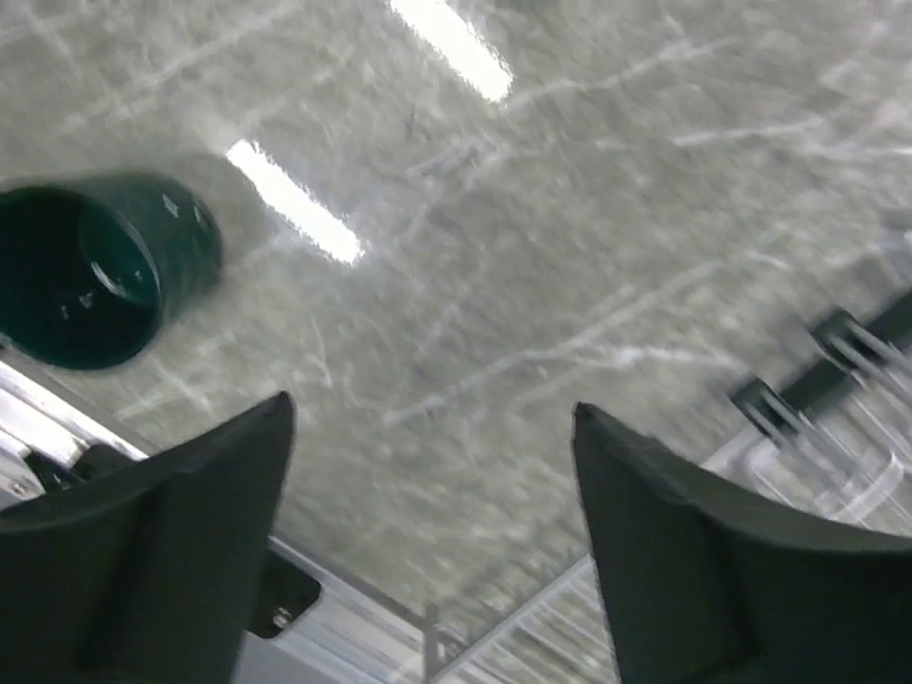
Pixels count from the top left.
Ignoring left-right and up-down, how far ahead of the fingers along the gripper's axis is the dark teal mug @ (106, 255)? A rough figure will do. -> 16cm.
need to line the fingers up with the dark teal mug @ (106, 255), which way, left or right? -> Left.
